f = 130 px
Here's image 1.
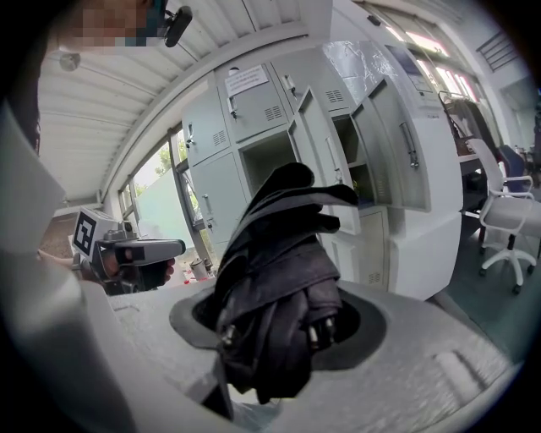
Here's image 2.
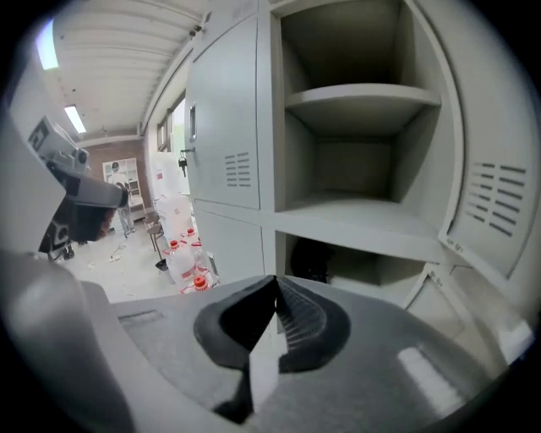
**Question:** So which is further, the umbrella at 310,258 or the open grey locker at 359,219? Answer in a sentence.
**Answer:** As for the umbrella at 310,258 and the open grey locker at 359,219, the farther away is the umbrella.

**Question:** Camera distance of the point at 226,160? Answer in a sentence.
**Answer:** The image puts the point at 226,160 at a depth of 0.244 m.

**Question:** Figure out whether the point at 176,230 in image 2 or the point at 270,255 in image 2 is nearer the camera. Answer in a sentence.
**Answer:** Of the point at 270,255 in image 2 and the point at 176,230 in image 2, nearest the camera position is the point at 270,255 in image 2.

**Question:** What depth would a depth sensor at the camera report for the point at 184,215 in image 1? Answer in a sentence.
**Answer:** The point at 184,215 in image 1 sits 1.544 m from the camera.

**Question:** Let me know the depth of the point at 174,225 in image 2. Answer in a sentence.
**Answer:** From the look of it, the point at 174,225 in image 2 is 1.197 m from the camera.

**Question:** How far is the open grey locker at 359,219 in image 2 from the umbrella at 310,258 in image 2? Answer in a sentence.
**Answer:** A straight line from the open grey locker at 359,219 in image 2 to the umbrella at 310,258 in image 2 would be 0.211 m long.

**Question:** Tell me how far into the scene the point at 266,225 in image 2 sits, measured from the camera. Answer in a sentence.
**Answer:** The range from the camera to the point at 266,225 in image 2 is 0.232 m.

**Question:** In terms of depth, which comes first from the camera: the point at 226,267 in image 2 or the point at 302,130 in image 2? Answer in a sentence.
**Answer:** Out of the point at 226,267 in image 2 and the point at 302,130 in image 2, closest to the camera is the point at 302,130 in image 2.

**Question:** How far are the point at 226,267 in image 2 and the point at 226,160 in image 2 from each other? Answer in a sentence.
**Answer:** The point at 226,160 in image 2 lies at a distance from the point at 226,267 in image 2 of about 0.306 m.

